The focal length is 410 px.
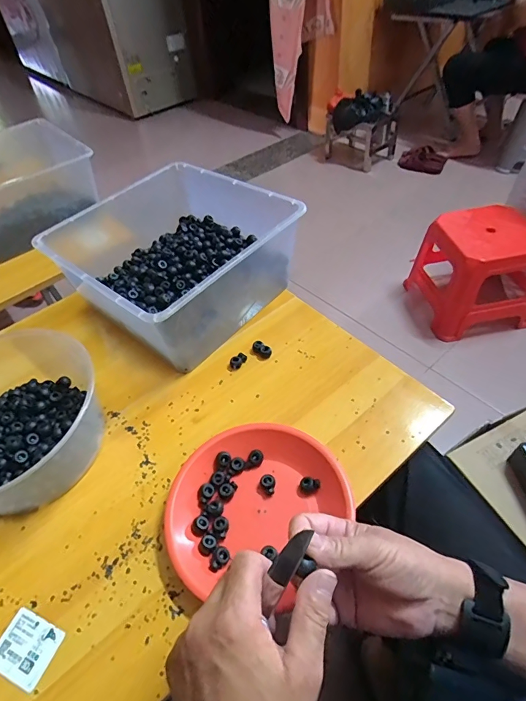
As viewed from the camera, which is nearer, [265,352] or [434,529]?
[434,529]

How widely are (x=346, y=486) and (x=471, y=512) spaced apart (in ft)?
0.563

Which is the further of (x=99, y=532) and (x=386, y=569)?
(x=99, y=532)

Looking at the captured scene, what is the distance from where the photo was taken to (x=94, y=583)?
0.421m

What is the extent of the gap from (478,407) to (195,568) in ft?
2.886

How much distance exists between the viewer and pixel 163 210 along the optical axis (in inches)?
30.27

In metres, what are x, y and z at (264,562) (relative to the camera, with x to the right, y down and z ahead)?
(0.001, 0.157, 0.301)

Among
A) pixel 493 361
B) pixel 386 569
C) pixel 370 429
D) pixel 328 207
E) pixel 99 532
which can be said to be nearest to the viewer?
pixel 386 569

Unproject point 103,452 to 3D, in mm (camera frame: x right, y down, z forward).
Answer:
(-205, 131, 519)

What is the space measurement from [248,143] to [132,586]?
2016mm

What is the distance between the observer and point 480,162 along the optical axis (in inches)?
64.81

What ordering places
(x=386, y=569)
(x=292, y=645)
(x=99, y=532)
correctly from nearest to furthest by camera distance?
(x=292, y=645), (x=386, y=569), (x=99, y=532)

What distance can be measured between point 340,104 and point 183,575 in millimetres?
1747

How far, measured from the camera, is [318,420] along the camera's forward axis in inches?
20.57

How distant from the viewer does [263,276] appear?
0.625 meters

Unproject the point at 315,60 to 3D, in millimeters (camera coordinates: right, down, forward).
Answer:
(225, -1246, 1739)

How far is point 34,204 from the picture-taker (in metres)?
0.787

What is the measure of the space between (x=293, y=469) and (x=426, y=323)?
874mm

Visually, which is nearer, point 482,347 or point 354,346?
point 354,346

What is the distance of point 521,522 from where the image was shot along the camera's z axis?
0.579 m

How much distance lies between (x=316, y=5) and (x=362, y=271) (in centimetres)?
110.7

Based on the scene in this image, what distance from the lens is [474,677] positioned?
1.000 feet

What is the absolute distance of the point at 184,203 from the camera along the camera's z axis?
0.739m
